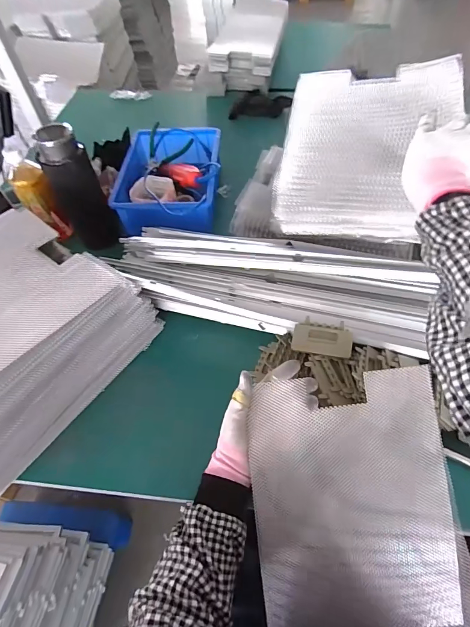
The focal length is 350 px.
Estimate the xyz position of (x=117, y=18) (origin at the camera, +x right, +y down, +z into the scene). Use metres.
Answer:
(-0.477, -1.198, 1.585)

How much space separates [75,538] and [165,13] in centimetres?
264.3

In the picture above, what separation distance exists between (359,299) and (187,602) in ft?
1.468

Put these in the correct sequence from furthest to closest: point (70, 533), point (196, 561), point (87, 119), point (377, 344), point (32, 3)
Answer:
point (32, 3)
point (87, 119)
point (70, 533)
point (377, 344)
point (196, 561)

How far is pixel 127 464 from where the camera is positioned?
1.755 ft

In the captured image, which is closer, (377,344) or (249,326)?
(377,344)

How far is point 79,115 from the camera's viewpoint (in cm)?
116.6

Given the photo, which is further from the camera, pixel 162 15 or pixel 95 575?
pixel 162 15

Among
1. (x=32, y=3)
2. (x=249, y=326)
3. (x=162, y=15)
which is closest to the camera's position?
(x=249, y=326)

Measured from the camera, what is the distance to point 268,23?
1.213m

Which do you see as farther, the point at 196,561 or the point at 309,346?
the point at 309,346

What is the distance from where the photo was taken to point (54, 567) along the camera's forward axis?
1.918 feet

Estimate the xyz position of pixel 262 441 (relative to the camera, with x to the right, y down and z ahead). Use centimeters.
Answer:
(3.7, 16.7, 44.6)

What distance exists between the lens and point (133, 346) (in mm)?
579

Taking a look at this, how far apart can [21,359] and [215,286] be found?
288 mm

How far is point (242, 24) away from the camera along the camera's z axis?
1.228 metres

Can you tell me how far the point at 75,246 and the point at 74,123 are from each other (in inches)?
23.76

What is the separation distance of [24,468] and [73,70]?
1456 mm

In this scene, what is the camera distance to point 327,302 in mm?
560

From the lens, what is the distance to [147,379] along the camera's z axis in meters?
0.574

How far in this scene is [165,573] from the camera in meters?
0.363

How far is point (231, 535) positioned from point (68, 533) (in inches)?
17.74

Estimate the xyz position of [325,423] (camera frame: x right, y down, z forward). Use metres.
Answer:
(0.119, 0.144, 0.444)
